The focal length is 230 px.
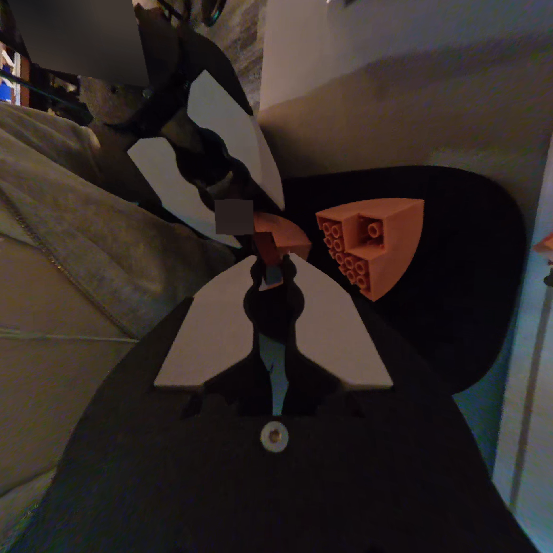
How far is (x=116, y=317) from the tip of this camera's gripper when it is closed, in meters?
0.165

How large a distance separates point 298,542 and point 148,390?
47 mm

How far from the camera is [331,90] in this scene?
0.166m

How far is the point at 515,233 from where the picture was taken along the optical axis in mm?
99

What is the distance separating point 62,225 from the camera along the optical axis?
20.5 cm

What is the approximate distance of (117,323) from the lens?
210mm

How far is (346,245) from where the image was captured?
11.6 cm

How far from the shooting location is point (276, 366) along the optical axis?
0.663ft

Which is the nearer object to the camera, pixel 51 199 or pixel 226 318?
pixel 226 318

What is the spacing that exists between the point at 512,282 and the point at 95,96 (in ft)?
0.810

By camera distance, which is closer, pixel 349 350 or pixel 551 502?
pixel 349 350

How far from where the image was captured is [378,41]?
0.146 m

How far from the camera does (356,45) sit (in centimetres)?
15.4

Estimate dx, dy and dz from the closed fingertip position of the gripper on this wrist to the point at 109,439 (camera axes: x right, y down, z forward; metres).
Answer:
(-0.036, 0.047, -0.091)

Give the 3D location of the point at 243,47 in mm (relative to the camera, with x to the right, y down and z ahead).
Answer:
(-175, -1215, 1233)

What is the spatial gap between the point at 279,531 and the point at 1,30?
202.9cm

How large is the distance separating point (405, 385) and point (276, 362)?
0.490ft

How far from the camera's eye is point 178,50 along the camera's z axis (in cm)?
13.5

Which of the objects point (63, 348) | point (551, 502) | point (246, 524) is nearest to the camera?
point (246, 524)

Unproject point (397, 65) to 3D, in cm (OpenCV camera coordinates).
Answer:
(7.3, -12.6, 13.9)

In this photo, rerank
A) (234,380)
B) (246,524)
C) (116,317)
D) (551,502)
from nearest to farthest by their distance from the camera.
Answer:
(246,524)
(234,380)
(551,502)
(116,317)

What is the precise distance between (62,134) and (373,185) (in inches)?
14.19

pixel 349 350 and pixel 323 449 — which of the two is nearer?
pixel 323 449

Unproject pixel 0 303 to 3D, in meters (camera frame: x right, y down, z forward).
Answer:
(-0.197, 0.019, 0.166)

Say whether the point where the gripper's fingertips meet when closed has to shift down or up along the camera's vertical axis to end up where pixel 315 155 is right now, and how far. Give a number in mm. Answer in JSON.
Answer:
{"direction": "up", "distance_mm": 81}

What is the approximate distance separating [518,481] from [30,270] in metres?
0.330

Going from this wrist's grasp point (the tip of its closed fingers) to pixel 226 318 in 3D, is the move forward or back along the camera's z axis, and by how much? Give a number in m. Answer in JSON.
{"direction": "back", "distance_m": 0.059}
